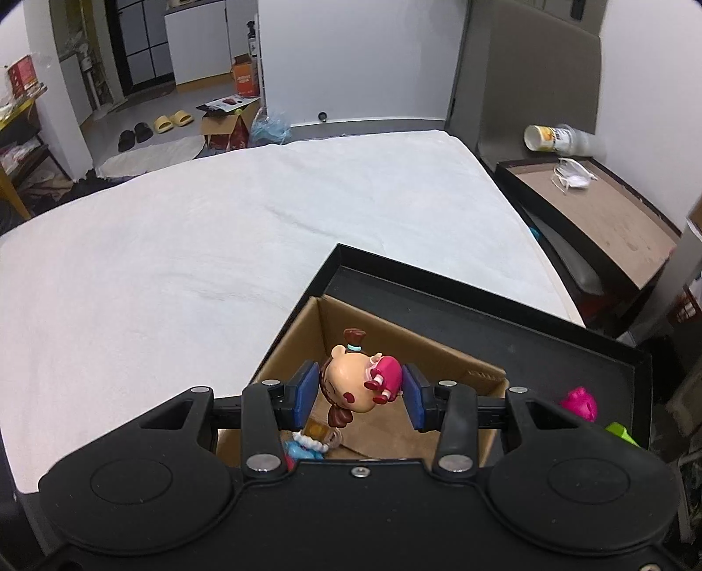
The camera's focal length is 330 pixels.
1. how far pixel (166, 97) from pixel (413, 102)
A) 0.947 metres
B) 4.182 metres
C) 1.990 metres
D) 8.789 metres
C)
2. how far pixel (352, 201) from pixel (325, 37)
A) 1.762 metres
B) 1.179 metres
B)
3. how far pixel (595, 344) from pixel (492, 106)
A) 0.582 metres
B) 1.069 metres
A)
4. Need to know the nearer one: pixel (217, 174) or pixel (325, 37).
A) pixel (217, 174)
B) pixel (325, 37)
A)
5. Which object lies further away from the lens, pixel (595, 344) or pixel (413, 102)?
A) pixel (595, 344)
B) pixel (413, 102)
B)
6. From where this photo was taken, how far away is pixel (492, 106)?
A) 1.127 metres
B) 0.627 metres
B)
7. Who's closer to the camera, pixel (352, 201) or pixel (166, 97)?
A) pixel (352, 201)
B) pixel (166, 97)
A)
